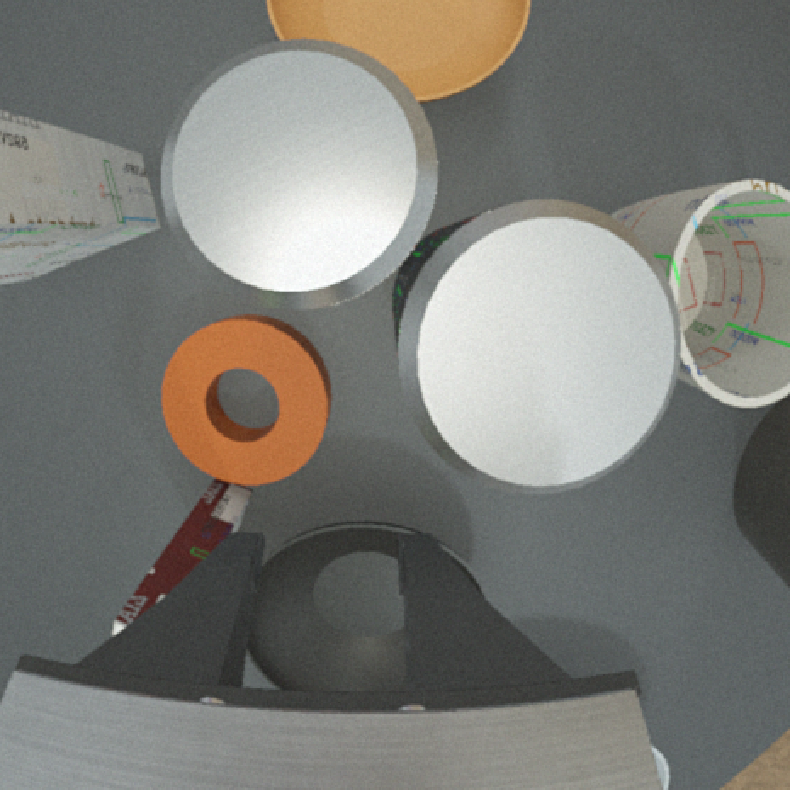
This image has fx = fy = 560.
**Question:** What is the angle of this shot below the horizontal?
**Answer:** Approx. 75 degrees.

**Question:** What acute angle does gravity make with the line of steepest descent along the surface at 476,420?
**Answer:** Approx. 90 degrees.

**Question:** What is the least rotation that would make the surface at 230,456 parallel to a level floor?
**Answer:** Approx. 0 degrees.

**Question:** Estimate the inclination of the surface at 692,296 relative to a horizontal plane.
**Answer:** Approx. 0 degrees.

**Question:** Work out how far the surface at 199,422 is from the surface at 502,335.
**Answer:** Approx. 6.1 in.

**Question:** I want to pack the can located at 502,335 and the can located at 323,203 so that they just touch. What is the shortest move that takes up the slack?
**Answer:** Approx. 0.2 in.

